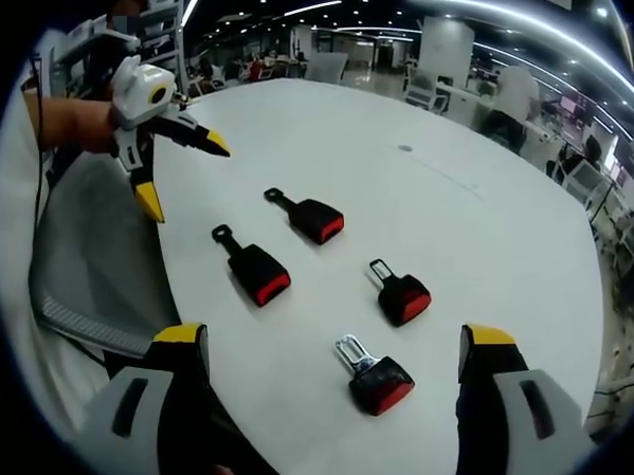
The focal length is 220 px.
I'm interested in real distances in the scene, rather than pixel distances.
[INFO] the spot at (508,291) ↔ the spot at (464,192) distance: 28.3 cm
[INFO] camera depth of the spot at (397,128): 67.3 cm
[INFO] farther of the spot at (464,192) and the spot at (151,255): The spot at (464,192)
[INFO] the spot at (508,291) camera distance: 25.3 cm
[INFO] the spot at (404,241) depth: 32.6 cm
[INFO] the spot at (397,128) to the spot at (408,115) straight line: 23.1 cm
